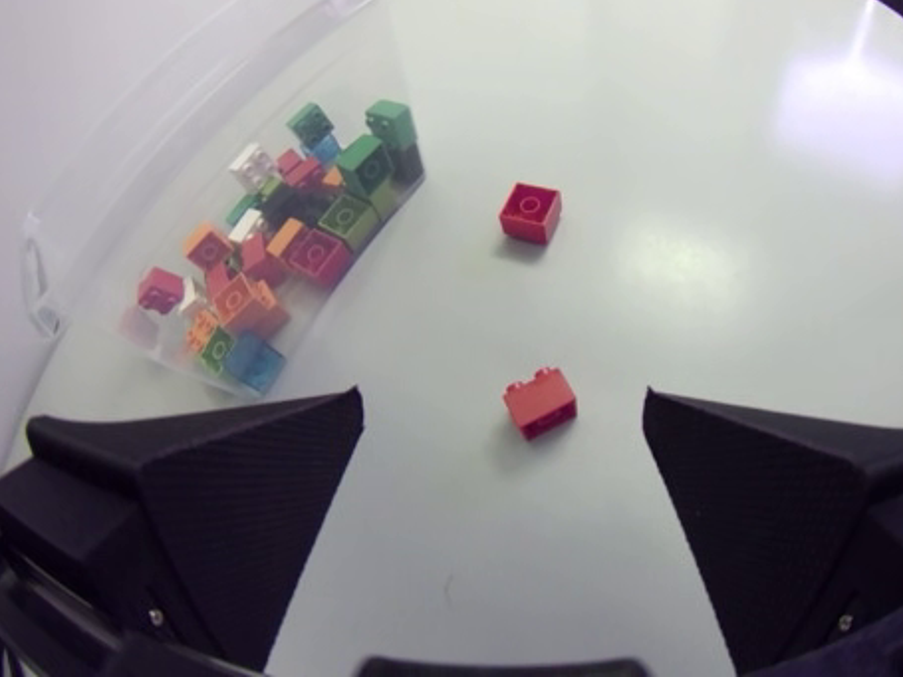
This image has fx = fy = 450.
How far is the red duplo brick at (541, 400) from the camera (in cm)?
22.1
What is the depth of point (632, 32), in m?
0.432
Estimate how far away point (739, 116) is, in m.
0.335
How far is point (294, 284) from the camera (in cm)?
26.9
